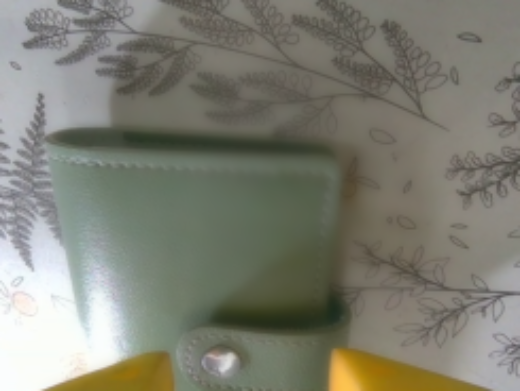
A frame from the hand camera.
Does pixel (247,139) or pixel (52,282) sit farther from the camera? pixel (52,282)
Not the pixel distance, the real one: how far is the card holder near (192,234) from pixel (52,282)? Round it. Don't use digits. seven centimetres
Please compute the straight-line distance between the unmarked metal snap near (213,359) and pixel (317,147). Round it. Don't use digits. six centimetres
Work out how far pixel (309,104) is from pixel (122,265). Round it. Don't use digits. six centimetres
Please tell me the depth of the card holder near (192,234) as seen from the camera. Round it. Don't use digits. ten centimetres
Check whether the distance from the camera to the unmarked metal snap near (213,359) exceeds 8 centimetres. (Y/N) Y
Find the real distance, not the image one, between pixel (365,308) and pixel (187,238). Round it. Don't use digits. six centimetres
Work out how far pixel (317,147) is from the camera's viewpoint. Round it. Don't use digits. ten centimetres
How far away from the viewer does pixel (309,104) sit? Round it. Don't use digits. ten centimetres
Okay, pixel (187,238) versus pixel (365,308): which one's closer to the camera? pixel (187,238)
